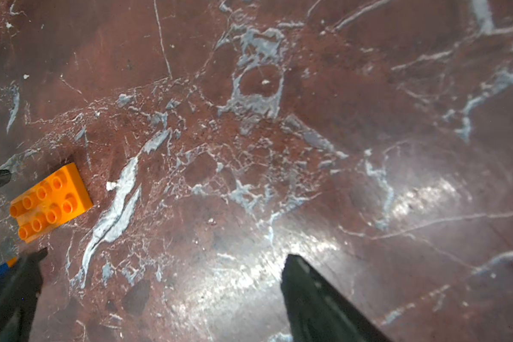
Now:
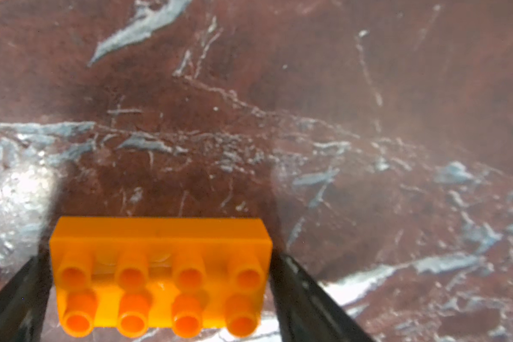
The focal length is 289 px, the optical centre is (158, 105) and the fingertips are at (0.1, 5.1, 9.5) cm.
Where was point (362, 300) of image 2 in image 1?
[137, 182]
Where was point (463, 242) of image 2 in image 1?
[154, 126]
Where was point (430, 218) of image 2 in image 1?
[131, 123]
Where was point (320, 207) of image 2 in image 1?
[89, 144]
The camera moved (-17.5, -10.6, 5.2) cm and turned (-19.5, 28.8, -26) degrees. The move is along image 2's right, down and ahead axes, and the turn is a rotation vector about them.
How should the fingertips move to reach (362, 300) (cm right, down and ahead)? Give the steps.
Same point in image 1: (137, 182)
Lens distortion: small
Without the rotation = (137, 182) rotated by (19.5, -28.8, 26) degrees = (-38, 31)
Disparity in x = -38 - 362 = -400 px
Pixels from centre = -38 - 158 = -196 px
Depth = (focal length × move right - pixels from centre × move ahead) / disparity = (289 × (-17.5) - (-196) × 5.2) / (-400) = (-5057.5 - (-1019.2)) / (-400) = -4038.3 / (-400) = 10.1 cm
Right of the camera ≈ 7.2 cm
Down from the camera ≈ 6.4 cm
Offset = (right, down, depth) - fingertips = (7.2, 6.4, 10.1) - (0.1, 5.1, 9.5) = (7.1, 1.3, 0.6) cm
Between the fingers? no
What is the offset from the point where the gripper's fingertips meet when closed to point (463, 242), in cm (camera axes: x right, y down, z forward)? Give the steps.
Same point in image 1: (154, 126)
Lens distortion: small
Without the rotation = (154, 126) rotated by (19.5, -28.8, 26) degrees = (9, -20)
Disparity in x = 9 - 463 = -454 px
Pixels from centre = 9 - 158 = -149 px
Depth = (focal length × move right - pixels from centre × move ahead) / disparity = (289 × (-17.5) - (-149) × 5.2) / (-454) = (-5057.5 - (-774.8)) / (-454) = -4282.7 / (-454) = 9.4 cm
Right of the camera ≈ 10.0 cm
Down from the camera ≈ 4.2 cm
Offset = (right, down, depth) - fingertips = (10.0, 4.2, 9.4) - (0.1, 5.1, 9.5) = (9.9, -0.9, -0.1) cm
Between the fingers? no
